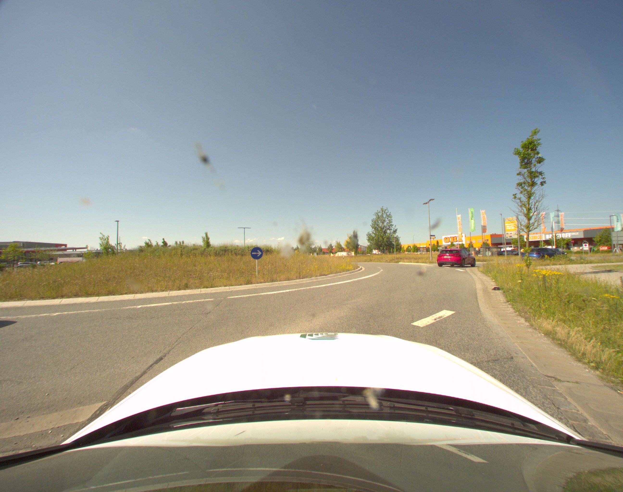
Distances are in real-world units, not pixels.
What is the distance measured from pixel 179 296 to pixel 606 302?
11178 millimetres

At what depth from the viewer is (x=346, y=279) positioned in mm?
11430

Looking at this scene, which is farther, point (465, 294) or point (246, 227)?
point (246, 227)

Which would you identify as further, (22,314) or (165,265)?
(165,265)

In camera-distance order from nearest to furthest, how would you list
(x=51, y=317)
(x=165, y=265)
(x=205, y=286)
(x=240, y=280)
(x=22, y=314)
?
(x=51, y=317)
(x=22, y=314)
(x=205, y=286)
(x=240, y=280)
(x=165, y=265)

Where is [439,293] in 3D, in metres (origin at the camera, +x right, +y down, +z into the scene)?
(3.80, 1.48, 7.19)

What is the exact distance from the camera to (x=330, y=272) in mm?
13035

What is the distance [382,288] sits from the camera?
27.3 feet

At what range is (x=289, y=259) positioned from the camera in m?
17.2

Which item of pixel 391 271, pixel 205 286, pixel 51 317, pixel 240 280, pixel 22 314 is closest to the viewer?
pixel 51 317

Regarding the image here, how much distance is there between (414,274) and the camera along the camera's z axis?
41.1 ft

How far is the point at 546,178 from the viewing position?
32.7ft

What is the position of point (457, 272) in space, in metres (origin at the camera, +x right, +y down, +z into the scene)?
(8.37, 1.59, 13.72)

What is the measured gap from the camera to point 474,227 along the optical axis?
4390cm

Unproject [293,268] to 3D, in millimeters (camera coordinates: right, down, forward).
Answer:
(-1299, 1378, 13496)

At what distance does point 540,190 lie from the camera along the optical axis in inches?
393

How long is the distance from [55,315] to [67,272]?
8643mm

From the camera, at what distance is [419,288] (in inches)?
323

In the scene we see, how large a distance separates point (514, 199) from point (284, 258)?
1303 centimetres

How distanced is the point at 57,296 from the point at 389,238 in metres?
48.5

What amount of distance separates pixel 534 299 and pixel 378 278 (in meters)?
6.10

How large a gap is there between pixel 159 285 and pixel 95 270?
5.75 m

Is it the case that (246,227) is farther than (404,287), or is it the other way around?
(246,227)
